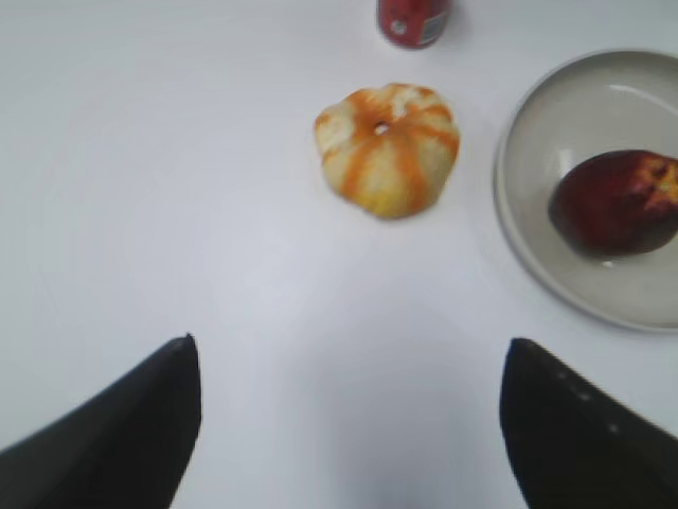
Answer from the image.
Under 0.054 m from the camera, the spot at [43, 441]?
No
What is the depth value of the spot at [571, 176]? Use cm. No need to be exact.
35
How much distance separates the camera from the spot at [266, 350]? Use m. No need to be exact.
0.36
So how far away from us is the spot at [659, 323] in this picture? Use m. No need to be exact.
0.36
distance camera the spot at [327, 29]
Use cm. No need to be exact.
42
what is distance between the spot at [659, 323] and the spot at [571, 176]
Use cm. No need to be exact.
12
